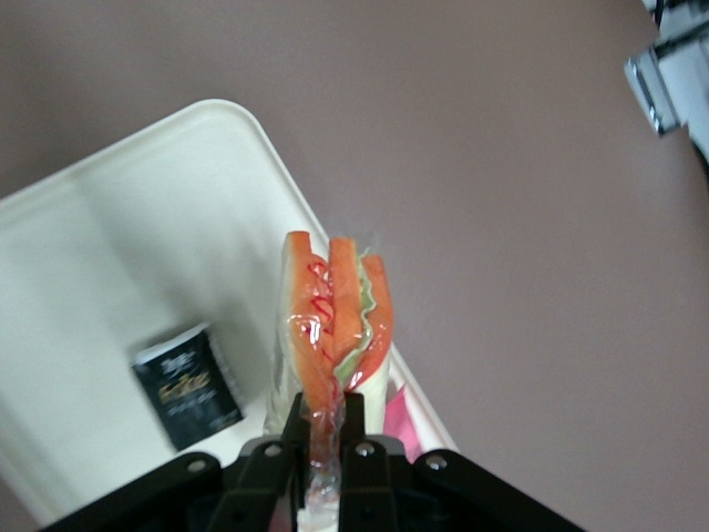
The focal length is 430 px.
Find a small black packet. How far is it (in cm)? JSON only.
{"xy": [189, 386], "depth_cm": 29.2}
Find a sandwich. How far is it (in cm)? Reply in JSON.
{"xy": [334, 316], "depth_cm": 16.1}
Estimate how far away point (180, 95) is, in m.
0.315
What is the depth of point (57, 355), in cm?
29.7
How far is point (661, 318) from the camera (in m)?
0.427
